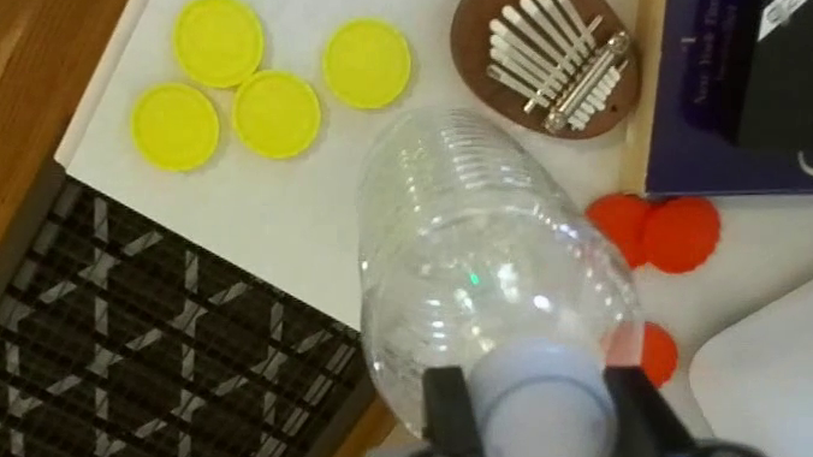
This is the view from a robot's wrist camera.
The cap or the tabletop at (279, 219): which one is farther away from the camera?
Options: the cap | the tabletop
the tabletop
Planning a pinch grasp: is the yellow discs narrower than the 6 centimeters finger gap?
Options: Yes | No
Yes
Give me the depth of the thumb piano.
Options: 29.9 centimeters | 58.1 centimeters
29.9 centimeters
